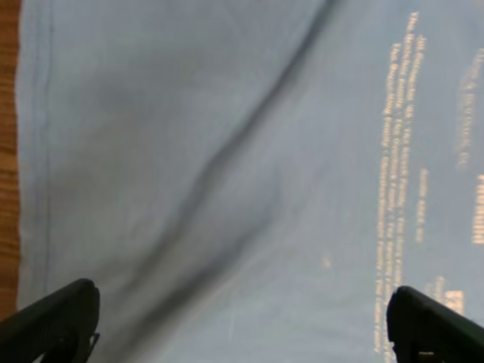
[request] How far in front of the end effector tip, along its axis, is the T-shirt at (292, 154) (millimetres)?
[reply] Along where the gripper points, the separation between its tips and the T-shirt at (292, 154) is 137 millimetres.
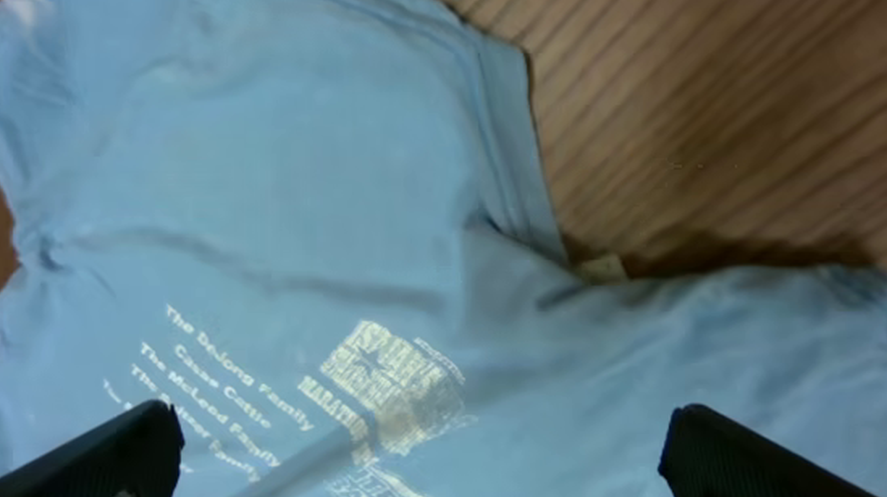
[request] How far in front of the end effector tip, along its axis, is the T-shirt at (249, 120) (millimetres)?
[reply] Along where the gripper points, the separation between its tips and the T-shirt at (249, 120) is 188 millimetres.
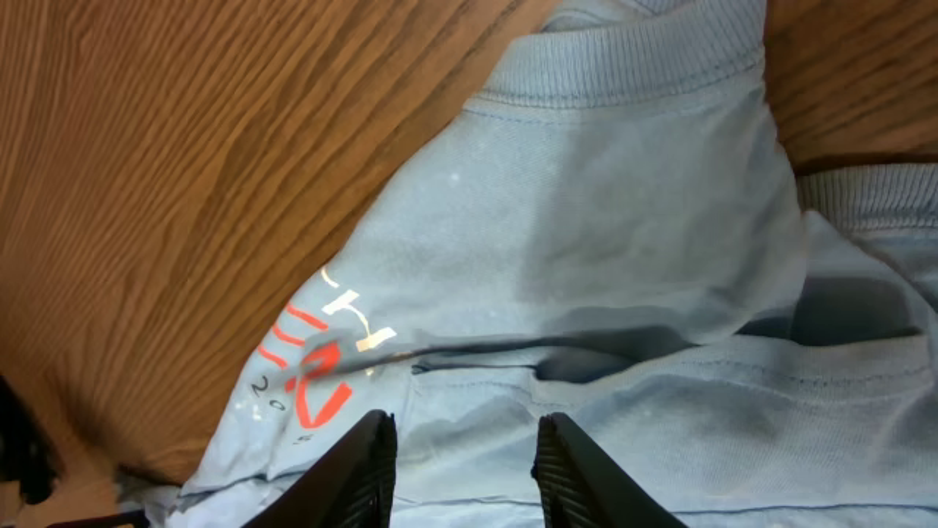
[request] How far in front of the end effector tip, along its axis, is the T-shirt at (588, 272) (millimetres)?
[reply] Along where the gripper points, the separation between its tips and the T-shirt at (588, 272) is 69 millimetres.
